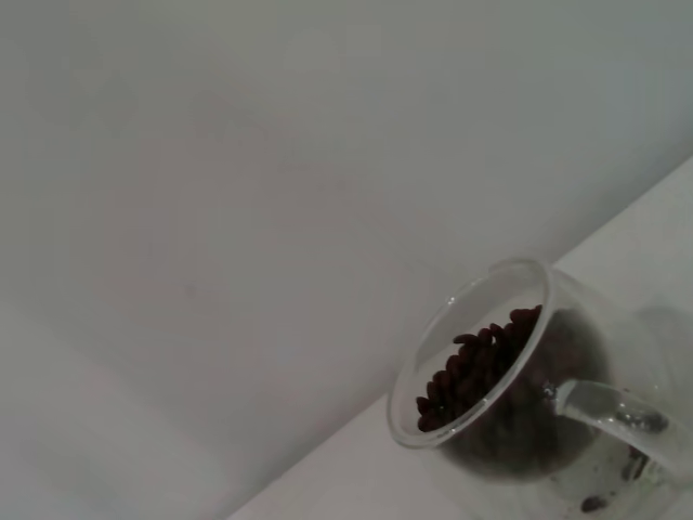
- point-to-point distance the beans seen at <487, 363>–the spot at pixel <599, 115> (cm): 18.7
